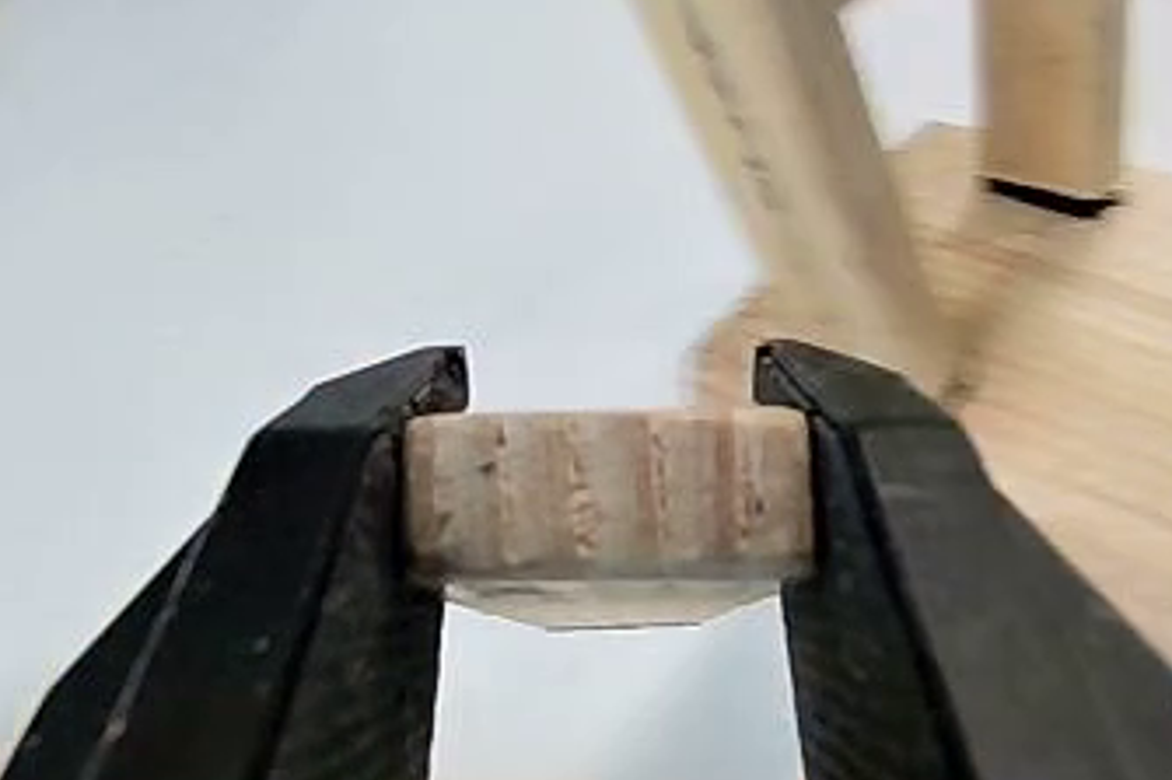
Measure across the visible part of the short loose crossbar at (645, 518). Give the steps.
True span ≈ 3.1 cm
Opposite edges: (408, 521), (814, 516)
Span in the image = √((814 - 408)² + (521 - 516)²) = 406 px
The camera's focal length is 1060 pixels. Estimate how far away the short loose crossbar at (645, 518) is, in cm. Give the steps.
Distance = focal length × true span / span in the image = 1060 × 3.1 / 406 = 8.1 cm
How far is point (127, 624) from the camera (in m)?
0.062
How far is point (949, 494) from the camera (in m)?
0.071
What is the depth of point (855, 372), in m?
0.087
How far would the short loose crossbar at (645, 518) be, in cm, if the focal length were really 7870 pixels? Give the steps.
Distance = focal length × true span / span in the image = 7870 × 3.1 / 406 = 60.1 cm
